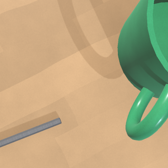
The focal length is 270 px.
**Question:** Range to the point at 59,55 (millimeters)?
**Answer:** 222 millimeters

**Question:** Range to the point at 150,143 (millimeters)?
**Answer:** 221 millimeters

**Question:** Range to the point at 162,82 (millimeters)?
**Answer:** 152 millimeters

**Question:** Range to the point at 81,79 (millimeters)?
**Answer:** 222 millimeters

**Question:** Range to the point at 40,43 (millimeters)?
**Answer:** 222 millimeters

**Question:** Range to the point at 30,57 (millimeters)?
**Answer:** 221 millimeters

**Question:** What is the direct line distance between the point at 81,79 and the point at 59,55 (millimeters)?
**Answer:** 27 millimeters

